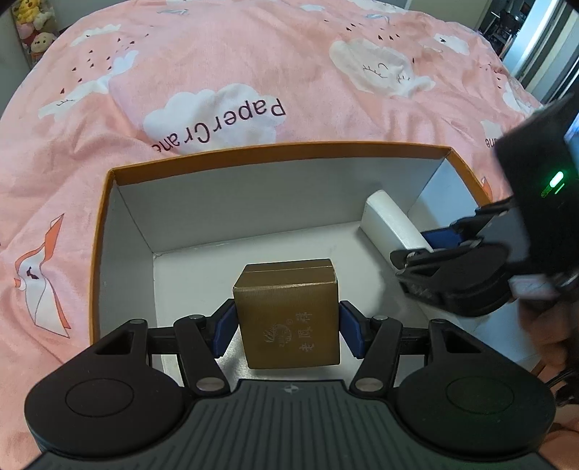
### Identify the one closer to the camera: point x=219, y=248 or point x=427, y=145.
Point x=427, y=145.

### Tell me how far into the scene point x=159, y=226 sits, measured from the camera.
20.7 centimeters.

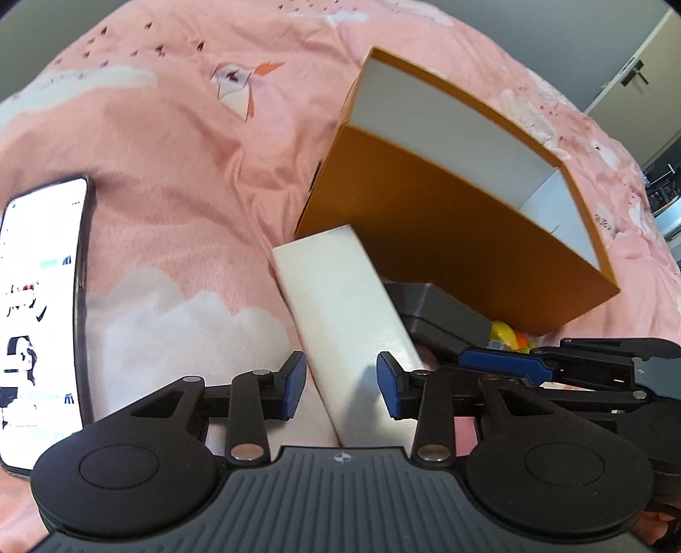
### Identify the one closer to the camera: point x=348, y=163 or point x=361, y=423.
Point x=361, y=423.

### Tell me how far into the scene point x=124, y=146 sits, measured from the camera.
14.5 centimeters.

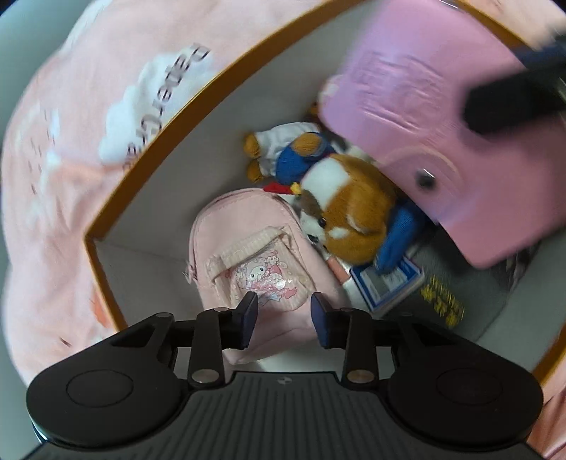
### Identify the one closer to the camera: point x=341, y=28 or point x=201, y=84.
Point x=341, y=28.

### Tell me how far into the scene point x=206, y=284 sits, measured from the camera.
16.3 centimeters.

